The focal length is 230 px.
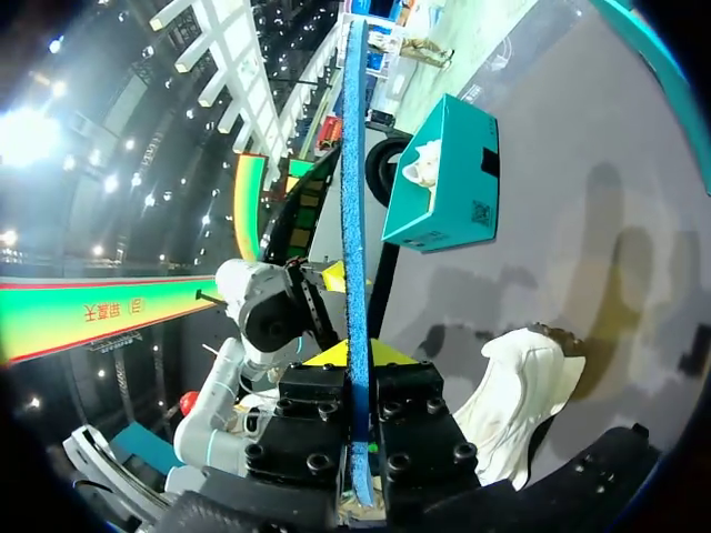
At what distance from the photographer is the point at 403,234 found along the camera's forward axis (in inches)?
22.00

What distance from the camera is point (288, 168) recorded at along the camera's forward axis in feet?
21.725

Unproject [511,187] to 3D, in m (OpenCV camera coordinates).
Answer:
(0.276, -0.126, 0.355)

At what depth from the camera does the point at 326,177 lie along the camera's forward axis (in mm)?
2771

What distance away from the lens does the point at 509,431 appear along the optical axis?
138 millimetres

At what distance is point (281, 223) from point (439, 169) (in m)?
2.547

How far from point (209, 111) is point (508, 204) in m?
7.141

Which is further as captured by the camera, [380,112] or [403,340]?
[380,112]

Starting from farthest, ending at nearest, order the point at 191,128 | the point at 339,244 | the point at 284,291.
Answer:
the point at 191,128
the point at 339,244
the point at 284,291

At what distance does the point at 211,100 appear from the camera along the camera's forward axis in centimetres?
422.8

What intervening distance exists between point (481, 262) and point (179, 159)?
6.618m

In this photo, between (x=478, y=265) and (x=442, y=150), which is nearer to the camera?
(x=442, y=150)

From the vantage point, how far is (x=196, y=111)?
13.381 ft

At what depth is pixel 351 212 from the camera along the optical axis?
0.079 meters

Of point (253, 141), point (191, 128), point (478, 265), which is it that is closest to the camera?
point (478, 265)

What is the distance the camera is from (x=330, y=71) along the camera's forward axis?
6683 millimetres

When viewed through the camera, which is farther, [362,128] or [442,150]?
[442,150]

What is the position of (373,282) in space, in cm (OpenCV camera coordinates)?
(15.0, 31.3, 273.8)

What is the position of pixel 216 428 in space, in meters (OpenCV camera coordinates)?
(-0.332, 0.396, 0.352)

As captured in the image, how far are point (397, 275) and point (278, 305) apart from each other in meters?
0.738

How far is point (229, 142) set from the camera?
227.82 inches

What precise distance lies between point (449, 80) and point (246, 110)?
19.499 ft

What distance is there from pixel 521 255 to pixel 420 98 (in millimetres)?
5161
